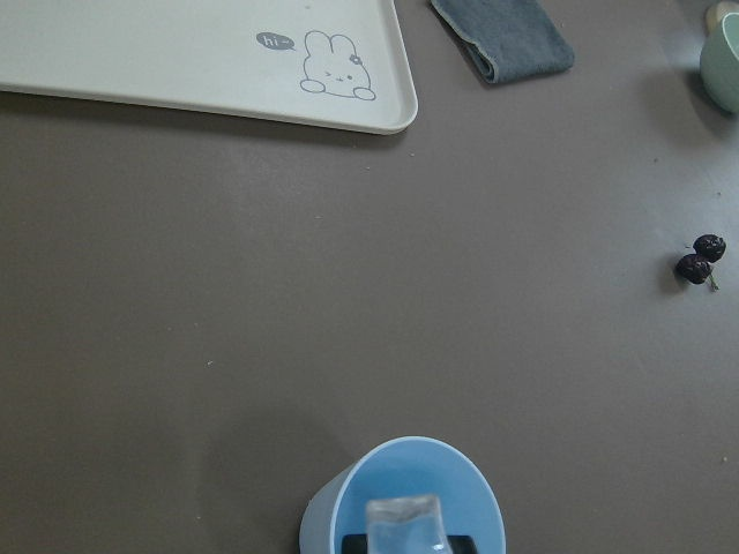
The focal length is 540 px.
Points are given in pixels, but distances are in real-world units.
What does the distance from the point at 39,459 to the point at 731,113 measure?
2.434ft

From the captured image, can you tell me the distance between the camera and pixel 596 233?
1.470ft

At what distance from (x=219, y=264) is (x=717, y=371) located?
0.401 m

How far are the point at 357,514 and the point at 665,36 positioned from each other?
658 mm

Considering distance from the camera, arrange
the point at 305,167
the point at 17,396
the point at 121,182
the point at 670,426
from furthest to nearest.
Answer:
the point at 670,426 > the point at 305,167 > the point at 121,182 > the point at 17,396

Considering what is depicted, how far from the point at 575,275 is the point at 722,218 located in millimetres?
225

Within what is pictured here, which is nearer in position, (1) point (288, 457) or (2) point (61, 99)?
(1) point (288, 457)

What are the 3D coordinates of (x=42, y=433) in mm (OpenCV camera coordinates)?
(-150, 70, 246)

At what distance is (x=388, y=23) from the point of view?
1.467ft

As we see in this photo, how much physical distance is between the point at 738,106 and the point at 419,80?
0.399m

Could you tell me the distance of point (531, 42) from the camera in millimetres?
505

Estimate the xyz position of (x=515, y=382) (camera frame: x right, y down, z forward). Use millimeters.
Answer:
(97, 68, 357)

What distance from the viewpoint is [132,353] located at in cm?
27.4

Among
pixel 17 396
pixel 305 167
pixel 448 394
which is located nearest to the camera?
pixel 17 396

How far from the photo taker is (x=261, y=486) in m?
0.273

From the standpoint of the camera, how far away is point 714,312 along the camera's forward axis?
46.6 cm

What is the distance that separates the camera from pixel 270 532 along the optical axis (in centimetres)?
26.6

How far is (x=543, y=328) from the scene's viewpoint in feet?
1.264

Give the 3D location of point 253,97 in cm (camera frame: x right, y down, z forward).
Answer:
(-7.9, -12.5, 36.6)

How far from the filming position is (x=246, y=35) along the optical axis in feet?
1.269

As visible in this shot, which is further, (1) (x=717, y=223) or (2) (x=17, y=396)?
(1) (x=717, y=223)

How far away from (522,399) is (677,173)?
326 millimetres

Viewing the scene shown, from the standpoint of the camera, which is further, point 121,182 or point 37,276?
point 121,182
